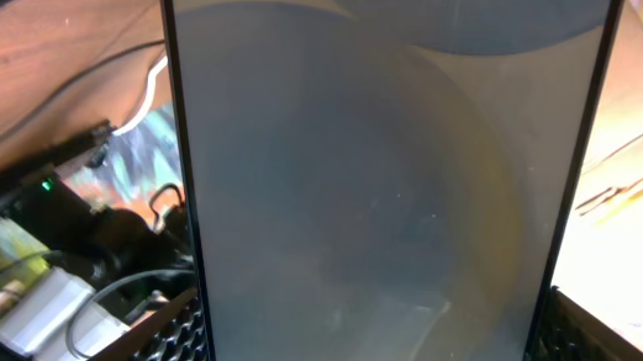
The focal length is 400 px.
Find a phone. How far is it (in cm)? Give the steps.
Pixel: (386, 68)
Edge pixels: (184, 168), (578, 168)
Size in pixels = 578 - 184 = 394 px
Real size ≈ 7.5 cm
Distance = focal length * real size / size in pixels = 400 * 7.5 / 394 = 7.6 cm
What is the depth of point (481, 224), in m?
0.080
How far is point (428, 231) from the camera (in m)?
0.080
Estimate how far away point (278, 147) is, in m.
0.075
